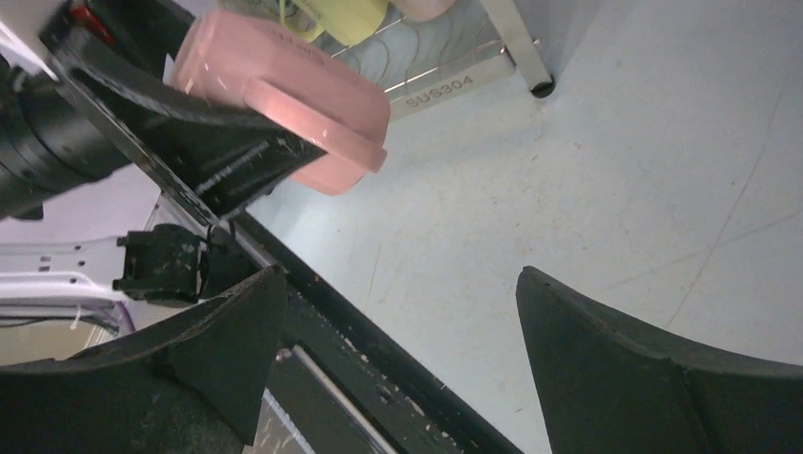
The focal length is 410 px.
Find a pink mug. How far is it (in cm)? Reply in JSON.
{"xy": [246, 66], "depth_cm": 20.1}
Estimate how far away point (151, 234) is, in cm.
44.7
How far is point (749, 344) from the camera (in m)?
0.264
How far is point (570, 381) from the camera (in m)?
0.102
